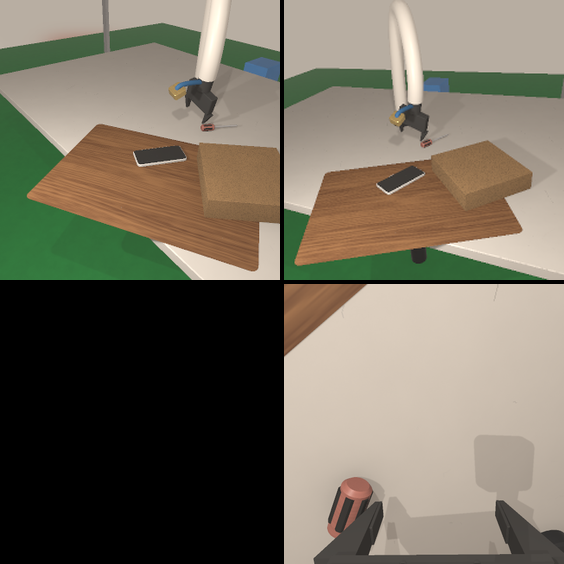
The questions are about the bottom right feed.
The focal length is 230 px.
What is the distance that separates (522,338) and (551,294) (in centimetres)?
3.3

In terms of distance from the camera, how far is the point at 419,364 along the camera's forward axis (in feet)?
0.496

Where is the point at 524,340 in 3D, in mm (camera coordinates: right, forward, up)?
(72, 163, 60)

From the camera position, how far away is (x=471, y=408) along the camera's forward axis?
0.175 metres

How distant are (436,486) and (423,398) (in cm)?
8.0

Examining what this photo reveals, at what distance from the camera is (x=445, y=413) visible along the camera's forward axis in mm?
171

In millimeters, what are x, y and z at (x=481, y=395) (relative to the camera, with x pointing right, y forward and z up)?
(43, 172, 22)

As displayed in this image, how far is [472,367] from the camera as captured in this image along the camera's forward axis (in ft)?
0.528

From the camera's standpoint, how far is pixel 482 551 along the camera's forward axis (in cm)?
25.4

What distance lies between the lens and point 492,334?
0.155 meters

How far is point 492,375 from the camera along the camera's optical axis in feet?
0.551

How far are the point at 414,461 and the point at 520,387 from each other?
0.332 ft

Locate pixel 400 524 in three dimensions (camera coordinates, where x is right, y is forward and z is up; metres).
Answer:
(-0.020, 0.205, -0.089)

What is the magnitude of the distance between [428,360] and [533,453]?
5.32 inches

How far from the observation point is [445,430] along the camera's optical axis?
177 mm

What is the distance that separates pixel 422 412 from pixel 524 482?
0.134 metres

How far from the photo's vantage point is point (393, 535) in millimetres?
208
